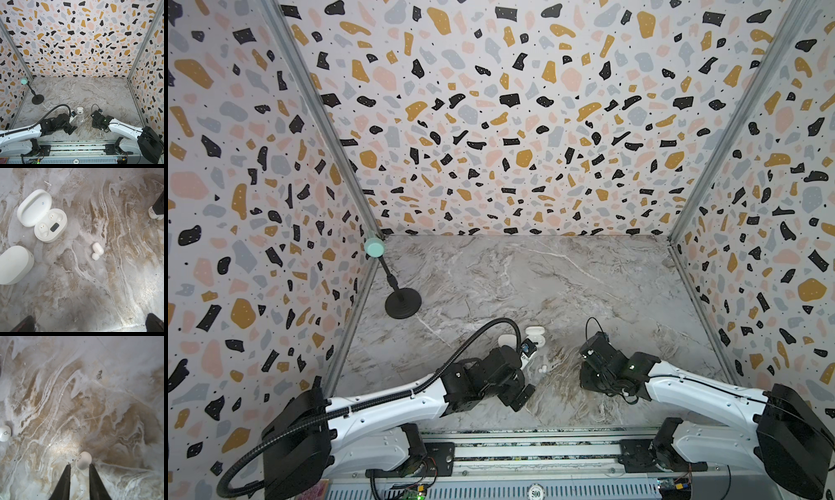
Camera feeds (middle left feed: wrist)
> the closed case at <12, 265> relative to the jaws, all three axes please
[mm] Roughly is fine. Tell me briefly.
The fingertips need to go 110 mm to the left, 5 mm up and 82 mm forward.
